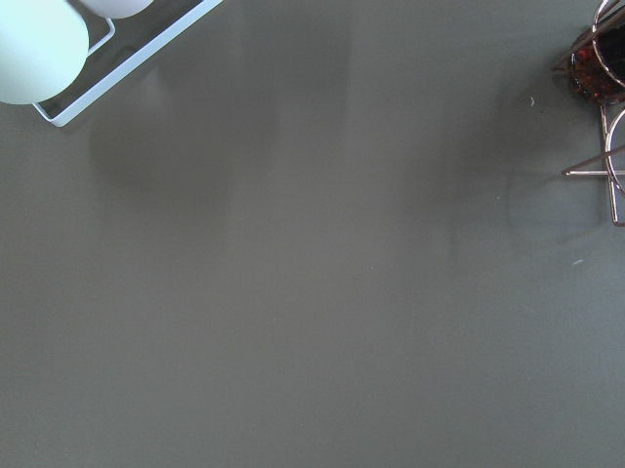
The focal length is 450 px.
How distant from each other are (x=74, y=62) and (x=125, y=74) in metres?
0.09

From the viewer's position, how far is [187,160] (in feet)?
1.18

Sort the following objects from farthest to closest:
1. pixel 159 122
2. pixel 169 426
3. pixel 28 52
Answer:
pixel 159 122
pixel 169 426
pixel 28 52

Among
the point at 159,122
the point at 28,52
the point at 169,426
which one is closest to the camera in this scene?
the point at 28,52

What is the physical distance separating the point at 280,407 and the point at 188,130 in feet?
0.74

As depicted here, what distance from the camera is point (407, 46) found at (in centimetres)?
37.6

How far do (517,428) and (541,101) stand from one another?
0.26m

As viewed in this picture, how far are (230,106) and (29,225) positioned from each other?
180 mm

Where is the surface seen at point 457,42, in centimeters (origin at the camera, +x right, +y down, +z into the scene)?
(12.0, -16.2, 37.8)

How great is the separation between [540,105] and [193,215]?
29.7cm

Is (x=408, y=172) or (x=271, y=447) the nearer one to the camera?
(x=271, y=447)

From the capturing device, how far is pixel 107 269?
0.35m

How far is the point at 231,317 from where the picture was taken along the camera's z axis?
34.8 centimetres

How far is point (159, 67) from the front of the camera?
0.36m

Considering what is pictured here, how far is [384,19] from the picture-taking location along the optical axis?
14.85 inches

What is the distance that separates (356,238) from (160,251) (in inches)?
6.01

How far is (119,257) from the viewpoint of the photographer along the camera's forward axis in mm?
349

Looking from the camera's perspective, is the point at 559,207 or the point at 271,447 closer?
the point at 271,447

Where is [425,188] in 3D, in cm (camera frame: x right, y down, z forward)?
(9.0, -3.9, 36.5)

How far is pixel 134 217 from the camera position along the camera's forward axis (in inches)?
13.87

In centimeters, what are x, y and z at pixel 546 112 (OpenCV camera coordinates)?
(19.3, -10.3, 37.6)

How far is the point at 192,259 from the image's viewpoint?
13.83 inches

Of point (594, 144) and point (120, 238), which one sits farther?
point (594, 144)
